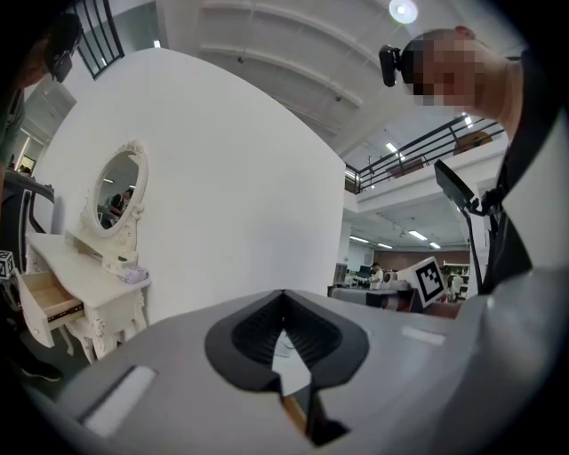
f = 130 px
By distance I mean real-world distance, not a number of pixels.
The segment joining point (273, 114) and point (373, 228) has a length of 475.4 cm.
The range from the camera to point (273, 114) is 96.6 cm.
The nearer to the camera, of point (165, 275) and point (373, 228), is point (165, 275).
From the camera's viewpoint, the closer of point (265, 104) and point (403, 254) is point (265, 104).
